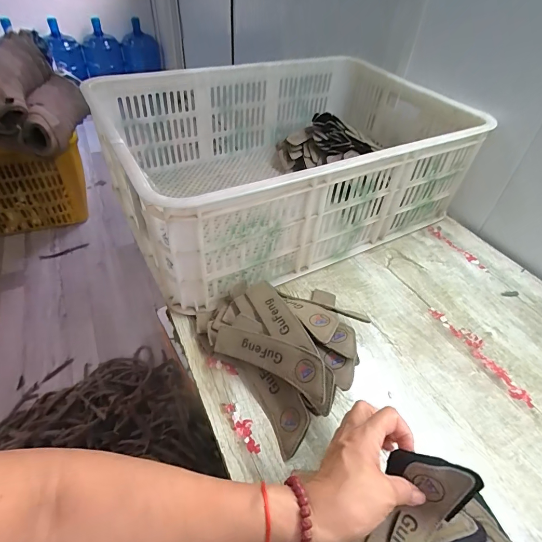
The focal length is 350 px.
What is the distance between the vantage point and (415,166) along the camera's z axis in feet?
1.811

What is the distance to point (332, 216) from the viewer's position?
526 mm

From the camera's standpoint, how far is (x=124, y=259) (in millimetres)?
1498

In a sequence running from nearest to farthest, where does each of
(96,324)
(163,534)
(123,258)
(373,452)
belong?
(163,534), (373,452), (96,324), (123,258)

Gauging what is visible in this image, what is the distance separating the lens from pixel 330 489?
0.881 feet

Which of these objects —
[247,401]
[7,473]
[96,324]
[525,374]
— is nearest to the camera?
[7,473]

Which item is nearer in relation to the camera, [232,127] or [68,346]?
[232,127]

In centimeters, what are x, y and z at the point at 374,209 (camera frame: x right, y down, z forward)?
(17.2, -10.2, 57.5)

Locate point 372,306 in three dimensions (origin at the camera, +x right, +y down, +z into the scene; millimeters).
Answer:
(160, 55, 544)

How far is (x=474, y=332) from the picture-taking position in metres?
0.518

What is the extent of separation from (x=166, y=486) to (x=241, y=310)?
23.6cm

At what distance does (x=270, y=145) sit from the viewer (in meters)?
0.892

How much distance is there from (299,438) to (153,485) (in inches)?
6.57

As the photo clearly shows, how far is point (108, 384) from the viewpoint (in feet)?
3.005

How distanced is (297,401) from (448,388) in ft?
0.684

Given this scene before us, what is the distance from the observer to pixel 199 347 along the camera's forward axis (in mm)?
468

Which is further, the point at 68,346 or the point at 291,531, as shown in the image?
the point at 68,346

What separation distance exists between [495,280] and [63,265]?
59.91 inches

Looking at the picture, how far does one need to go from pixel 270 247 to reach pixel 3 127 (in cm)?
109.2

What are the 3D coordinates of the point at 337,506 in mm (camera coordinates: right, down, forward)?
(50, 177, 259)

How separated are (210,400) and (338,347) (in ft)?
0.545

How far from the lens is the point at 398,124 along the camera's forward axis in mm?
804
